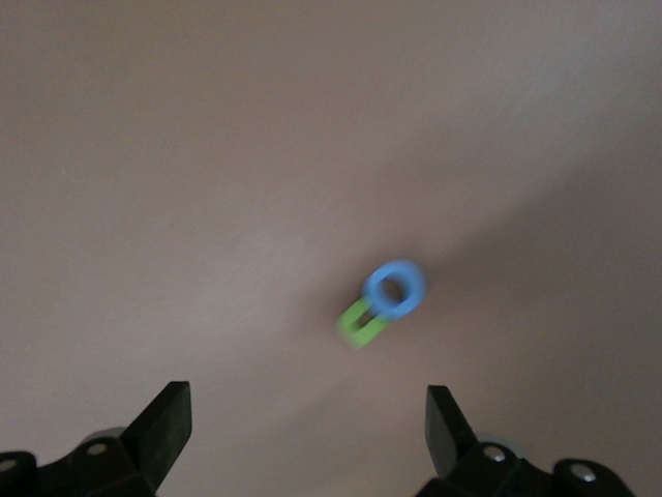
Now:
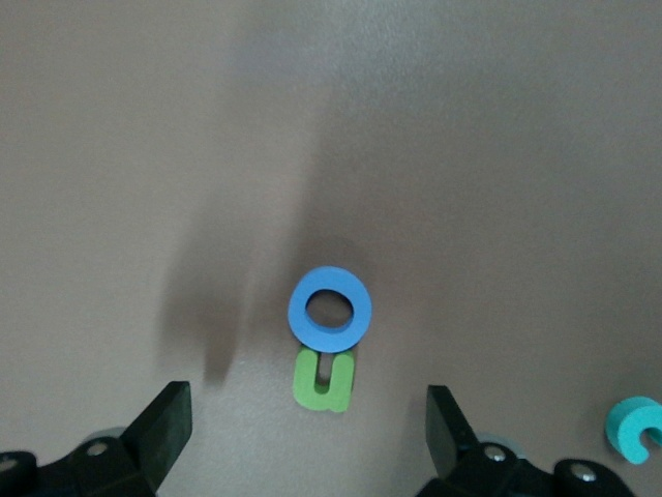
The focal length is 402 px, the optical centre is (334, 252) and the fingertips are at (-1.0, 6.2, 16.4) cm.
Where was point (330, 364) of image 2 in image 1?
[370, 318]
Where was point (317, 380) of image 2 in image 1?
[357, 322]
